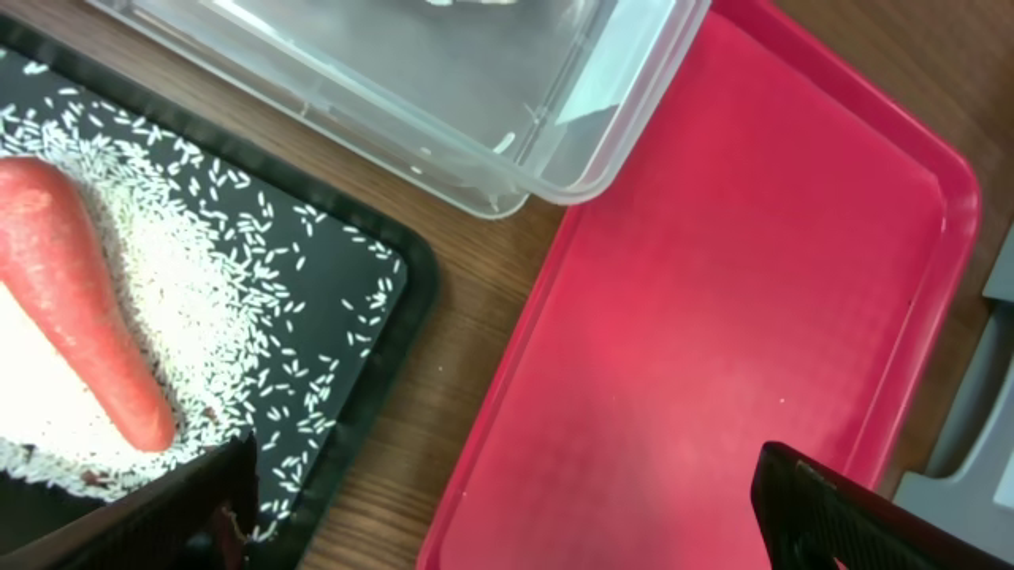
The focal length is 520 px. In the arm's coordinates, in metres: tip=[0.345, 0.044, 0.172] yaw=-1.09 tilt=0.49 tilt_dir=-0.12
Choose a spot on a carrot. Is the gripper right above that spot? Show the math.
Carrot: pixel (80, 301)
Where the gripper would land: (406, 332)
Error right in the image ≈ -0.132 m
Error up in the image ≈ 0.020 m
Image right, in the arm's axes = (cos(yaw), sin(yaw)) = (cos(-1.09), sin(-1.09)) = (0.462, -0.887)
Image up, in the arm's axes = (-sin(yaw), cos(yaw)) = (0.887, 0.462)
Move = error right × image right + error up × image up = -0.132 × (0.462, -0.887) + 0.020 × (0.887, 0.462) = (-0.043, 0.126) m
New position = tip + move = (0.345, 0.044) + (-0.043, 0.126) = (0.302, 0.170) m
Length of the move = √((-0.043)² + 0.126²) = 0.133 m
Lined up (within 0.02 m)? 0.133 ≥ 0.02, so no
